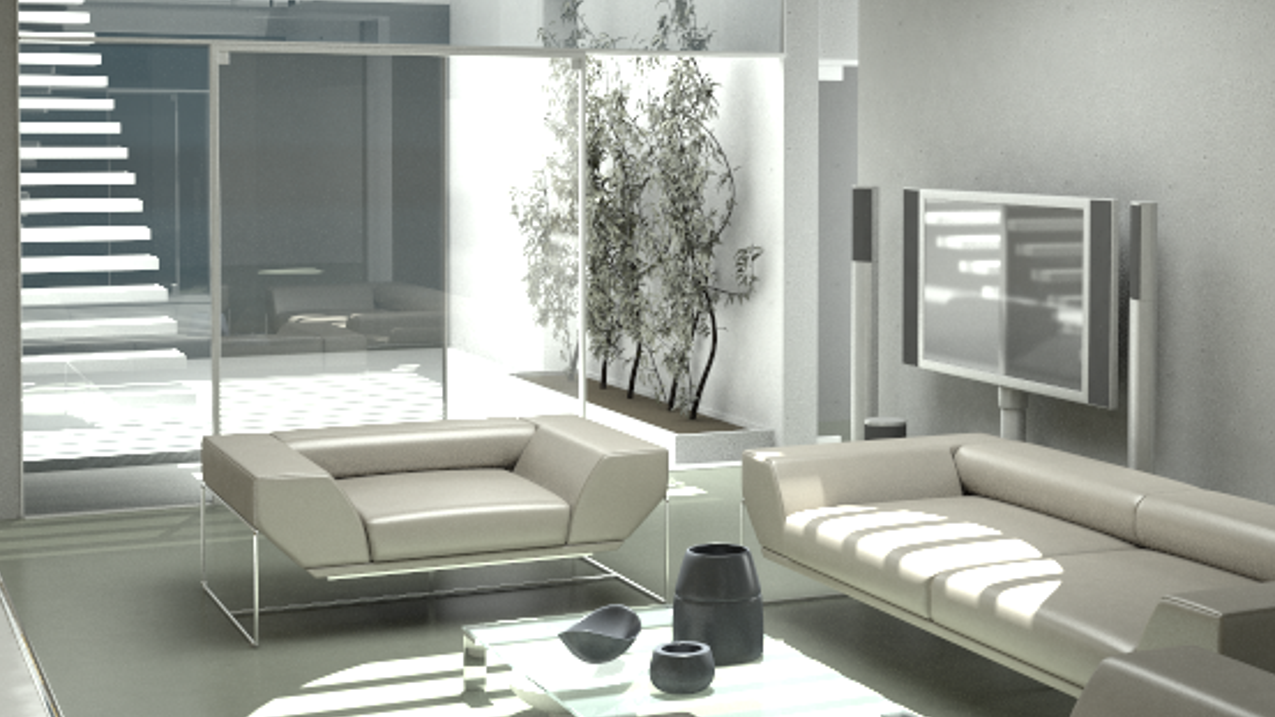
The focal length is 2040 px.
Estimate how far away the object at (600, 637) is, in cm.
584.8
